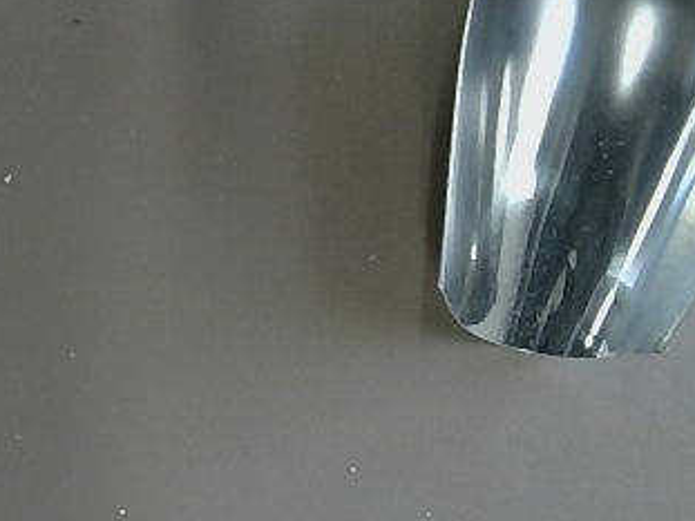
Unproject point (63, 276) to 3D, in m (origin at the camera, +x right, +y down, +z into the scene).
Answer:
(-0.083, 0.005, 0.299)

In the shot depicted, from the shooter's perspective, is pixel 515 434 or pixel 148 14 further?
pixel 515 434

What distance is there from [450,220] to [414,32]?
6.1 centimetres

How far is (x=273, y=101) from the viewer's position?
30.4 centimetres

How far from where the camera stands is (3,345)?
29.7 centimetres

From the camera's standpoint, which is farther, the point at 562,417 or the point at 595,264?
the point at 562,417

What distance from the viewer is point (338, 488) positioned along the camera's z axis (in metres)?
0.313

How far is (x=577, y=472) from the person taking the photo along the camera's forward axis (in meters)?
0.323

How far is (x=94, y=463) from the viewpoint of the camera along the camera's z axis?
0.303m

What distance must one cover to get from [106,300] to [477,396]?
4.54 inches

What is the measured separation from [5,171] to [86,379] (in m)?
0.065

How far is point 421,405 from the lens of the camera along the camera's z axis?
0.315 m

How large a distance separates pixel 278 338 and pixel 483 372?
63 mm

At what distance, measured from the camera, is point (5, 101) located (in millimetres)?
294

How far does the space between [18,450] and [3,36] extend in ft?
0.397

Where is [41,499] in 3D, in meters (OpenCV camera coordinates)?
(-0.091, 0.071, 0.301)

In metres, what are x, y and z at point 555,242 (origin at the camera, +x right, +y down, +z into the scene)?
(0.059, -0.005, 0.301)

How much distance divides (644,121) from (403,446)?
4.63 inches

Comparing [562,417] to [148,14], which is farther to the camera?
[562,417]

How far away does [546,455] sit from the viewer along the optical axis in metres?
0.321

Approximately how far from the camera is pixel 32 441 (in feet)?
0.984
